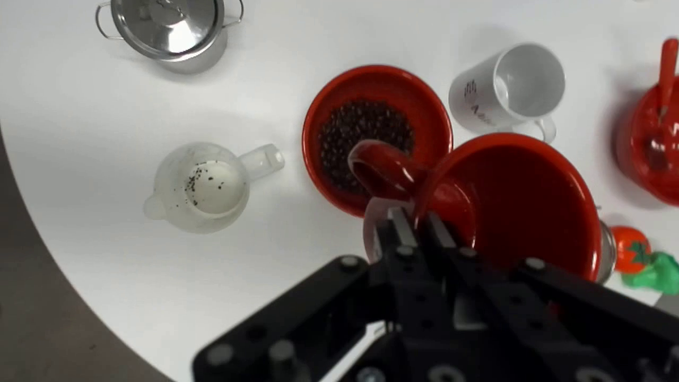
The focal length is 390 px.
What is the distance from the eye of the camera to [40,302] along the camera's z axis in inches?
43.94

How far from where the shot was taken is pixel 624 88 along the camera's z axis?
0.519 m

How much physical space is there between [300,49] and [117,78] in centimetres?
19.5

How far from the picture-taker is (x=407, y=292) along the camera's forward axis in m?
0.100

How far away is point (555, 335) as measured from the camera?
86mm

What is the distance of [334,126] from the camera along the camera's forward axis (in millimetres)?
426

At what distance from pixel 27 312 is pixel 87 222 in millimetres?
992

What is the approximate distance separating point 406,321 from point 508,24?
19.71 inches

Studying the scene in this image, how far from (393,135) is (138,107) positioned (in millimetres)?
276

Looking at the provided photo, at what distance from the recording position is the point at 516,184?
20.1 cm

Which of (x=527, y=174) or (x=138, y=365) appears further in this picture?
(x=138, y=365)

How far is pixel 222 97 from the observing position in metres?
0.427

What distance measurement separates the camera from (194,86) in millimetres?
422

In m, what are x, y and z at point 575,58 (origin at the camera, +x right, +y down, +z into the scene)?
(0.304, -0.173, 0.504)

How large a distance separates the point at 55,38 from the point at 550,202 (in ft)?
1.544

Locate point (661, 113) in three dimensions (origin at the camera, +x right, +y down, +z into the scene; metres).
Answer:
(0.385, -0.094, 0.467)

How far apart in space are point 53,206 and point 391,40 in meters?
0.410

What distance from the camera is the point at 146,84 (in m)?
0.413

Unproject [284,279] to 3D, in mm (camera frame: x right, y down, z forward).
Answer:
(-64, 100, 448)

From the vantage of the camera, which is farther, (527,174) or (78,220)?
(78,220)

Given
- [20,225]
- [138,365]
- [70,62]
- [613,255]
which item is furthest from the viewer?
[138,365]

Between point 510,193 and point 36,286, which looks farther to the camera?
point 36,286

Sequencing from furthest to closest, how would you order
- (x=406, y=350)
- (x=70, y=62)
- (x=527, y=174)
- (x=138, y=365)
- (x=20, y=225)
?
(x=138, y=365)
(x=20, y=225)
(x=70, y=62)
(x=527, y=174)
(x=406, y=350)
